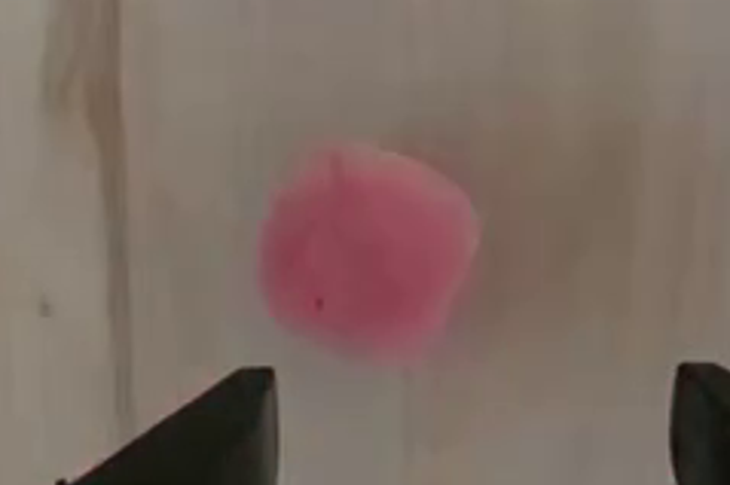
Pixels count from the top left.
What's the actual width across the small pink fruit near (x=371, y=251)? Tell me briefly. The real width of the small pink fruit near (x=371, y=251) is roughly 0.03 meters.
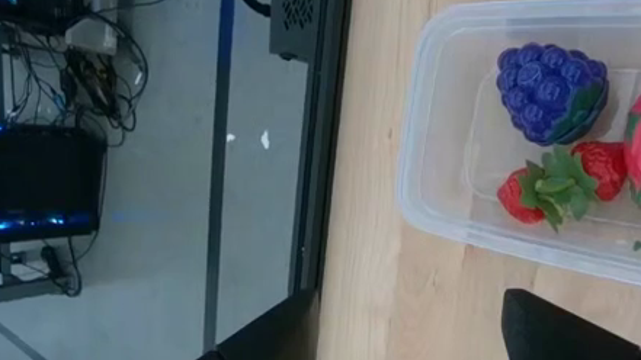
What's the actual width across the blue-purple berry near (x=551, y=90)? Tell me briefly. The real width of the blue-purple berry near (x=551, y=90) is roughly 0.05 meters.
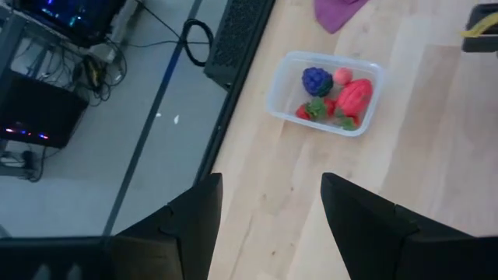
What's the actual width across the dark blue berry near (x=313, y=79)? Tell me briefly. The real width of the dark blue berry near (x=313, y=79) is roughly 0.05 meters.
